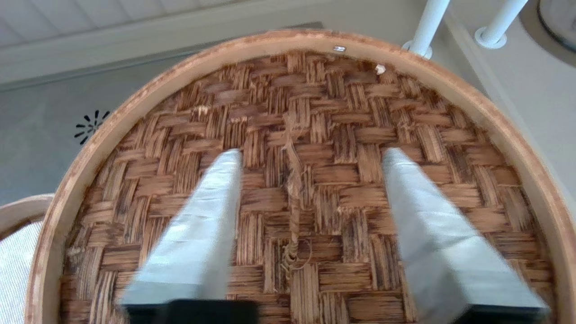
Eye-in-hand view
The distance from the camera to the lid at (315, 112) is 0.179 meters.
The distance from the camera to the spot at pixel (261, 49) is 0.208 meters.
The distance from the camera to the spot at pixel (437, 124) is 0.172 meters.
The distance from the camera to the spot at pixel (258, 110) is 0.183 meters.
The distance from the camera to the spot at pixel (481, 159) is 0.161 meters.
